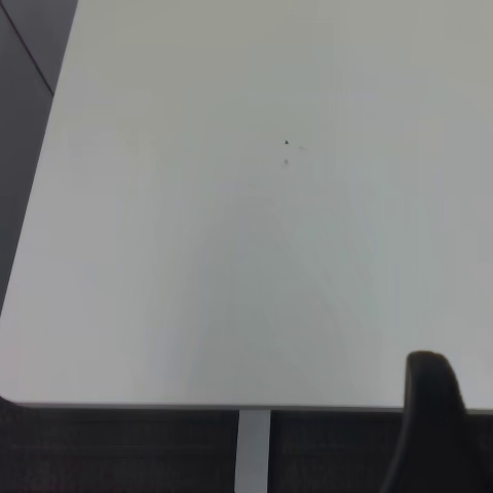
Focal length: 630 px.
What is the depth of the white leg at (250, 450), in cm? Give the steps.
True size ~ 6.1 cm
Opposite edges: (236, 450), (268, 452)
Size in the image = sqrt((268 - 236)**2 + (452 - 450)**2) = 32 px
Depth = focal length * true size / size in the image = 630 * 6.1 / 32 = 120.1 cm
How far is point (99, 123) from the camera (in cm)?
58.3
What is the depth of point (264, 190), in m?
0.549
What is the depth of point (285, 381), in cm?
47.5
